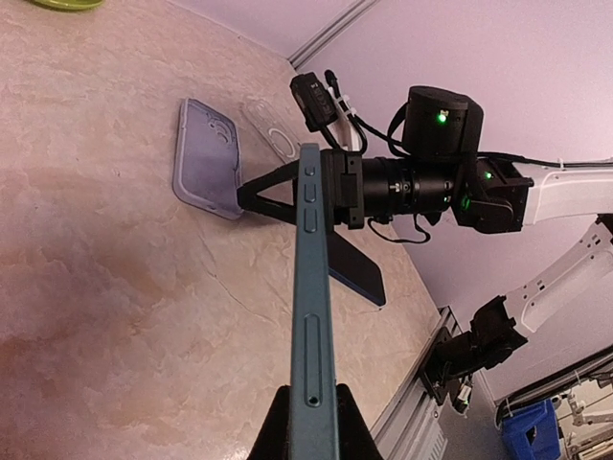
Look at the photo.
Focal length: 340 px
less depth (the surface at x=410, y=420 vs the surface at x=404, y=286)	surface at x=410, y=420
depth reading for the surface at x=568, y=230 (millimetres)	554
the surface at x=78, y=37/the surface at x=534, y=20 closer to camera	surface at x=78, y=37
viewer distance to the surface at x=208, y=43 (millimetres)	491
distance the surface at x=410, y=290 to the surface at x=208, y=43 (millimetres)	551
the surface at x=410, y=290 range from camera (millimetres)	575
the surface at x=534, y=20 to the surface at x=568, y=230 dist (millimetres)	472
